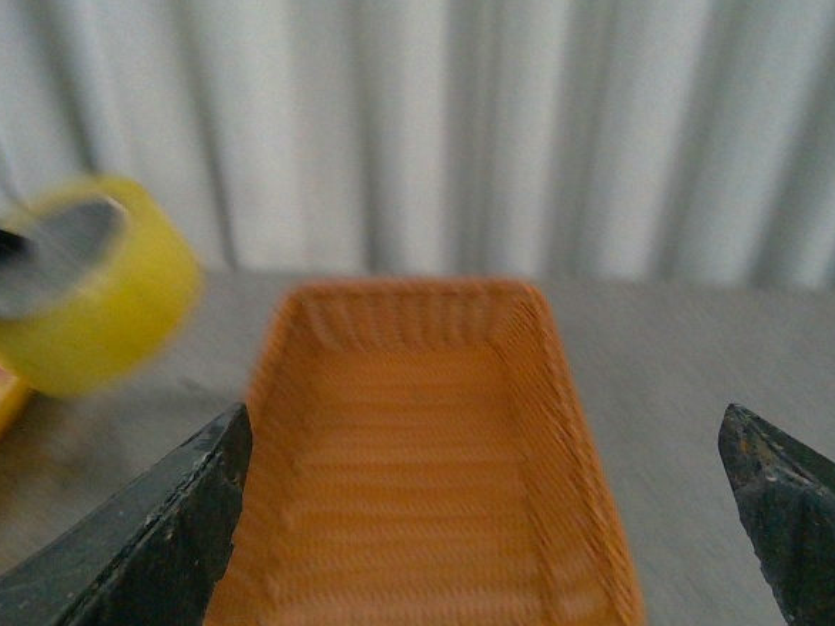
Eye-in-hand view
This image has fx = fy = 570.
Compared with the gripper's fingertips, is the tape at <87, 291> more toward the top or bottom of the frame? top
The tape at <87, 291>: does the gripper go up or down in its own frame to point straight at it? down
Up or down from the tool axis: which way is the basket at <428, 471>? down
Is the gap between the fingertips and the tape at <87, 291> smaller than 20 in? yep
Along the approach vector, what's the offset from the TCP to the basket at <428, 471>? about 0.203 m
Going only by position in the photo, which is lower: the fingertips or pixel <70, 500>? pixel <70, 500>
